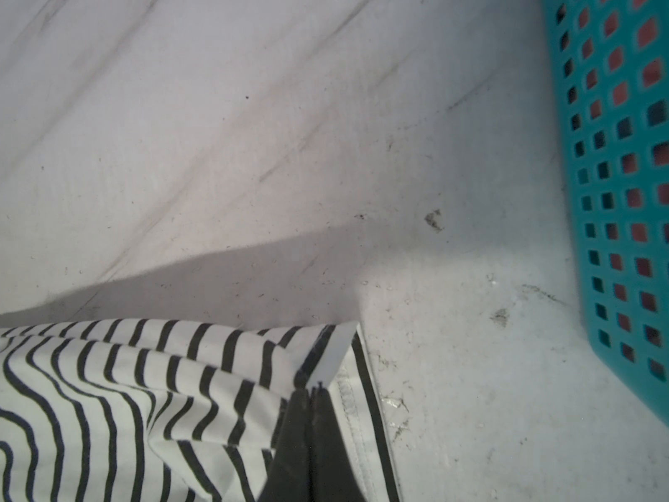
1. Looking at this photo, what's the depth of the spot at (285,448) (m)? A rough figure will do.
Around 0.07 metres.
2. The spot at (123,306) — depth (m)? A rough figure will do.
The spot at (123,306) sits about 0.16 metres away.
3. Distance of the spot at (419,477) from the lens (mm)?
The depth is 156 millimetres.
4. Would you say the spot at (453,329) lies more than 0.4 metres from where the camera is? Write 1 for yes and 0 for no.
0
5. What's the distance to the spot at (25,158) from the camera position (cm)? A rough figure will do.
Somewhere near 17 centimetres.
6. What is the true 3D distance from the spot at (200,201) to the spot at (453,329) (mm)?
~156 millimetres
